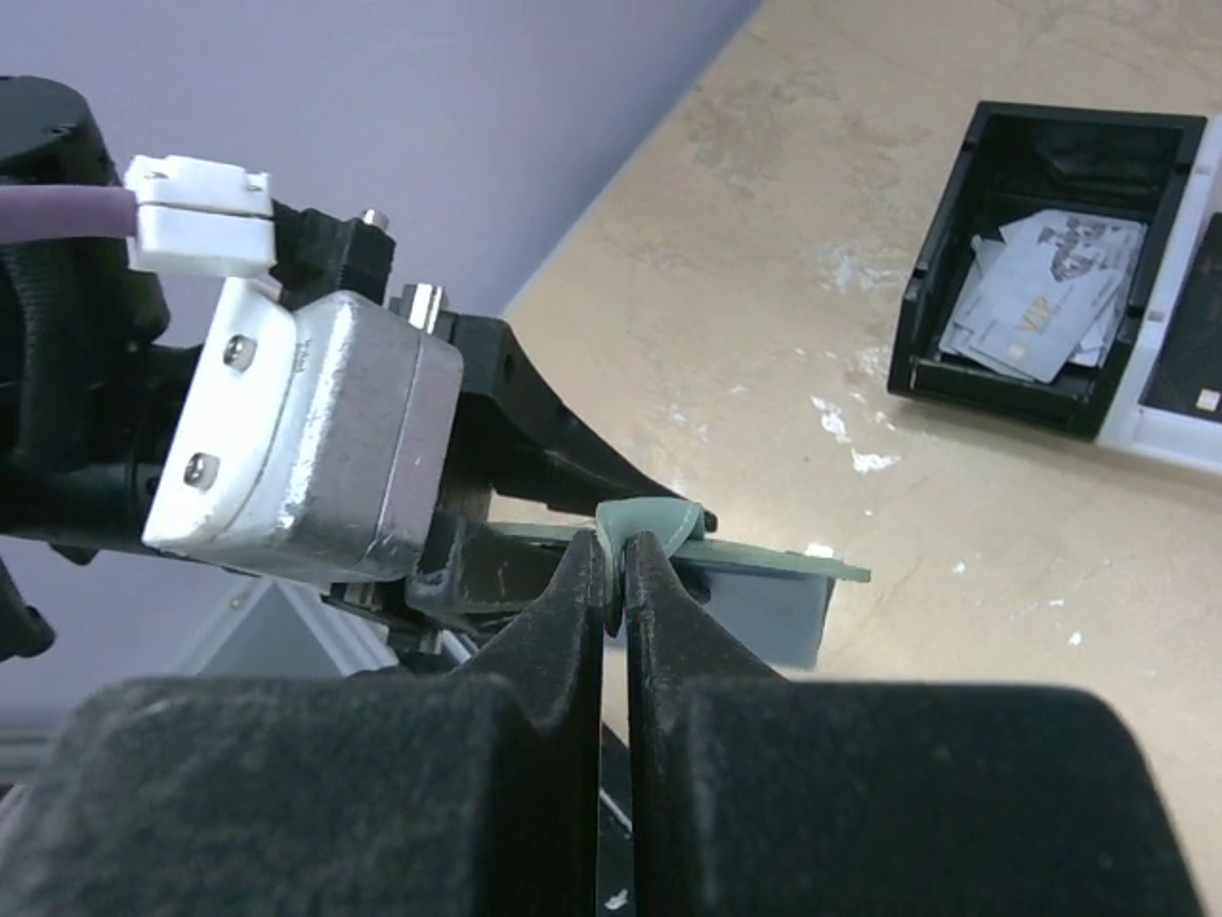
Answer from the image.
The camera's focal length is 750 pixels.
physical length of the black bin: 18 cm
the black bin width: 12 cm
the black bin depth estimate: 48 cm
